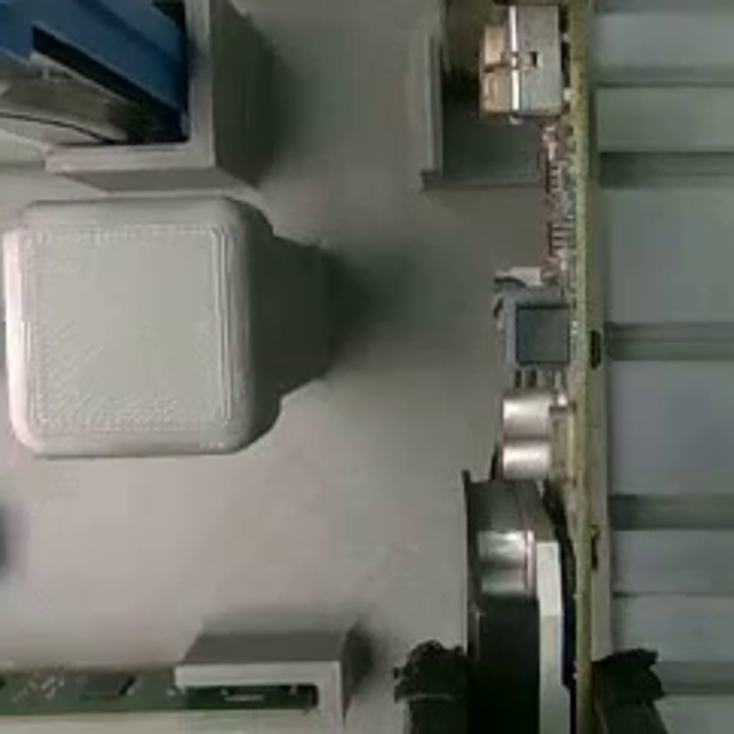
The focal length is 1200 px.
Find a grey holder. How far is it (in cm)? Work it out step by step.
Pixel: (168, 319)
Edge pixels: (161, 198), (172, 453)
Apparent span = √((172 - 161)² + (453 - 198)²) = 255 px
Actual span ≈ 2.8 cm
Distance from the camera = focal length × actual span / apparent span = 1200 × 2.8 / 255 = 13.2 cm
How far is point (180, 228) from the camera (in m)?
0.132
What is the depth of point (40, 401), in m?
0.133
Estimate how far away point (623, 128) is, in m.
0.277
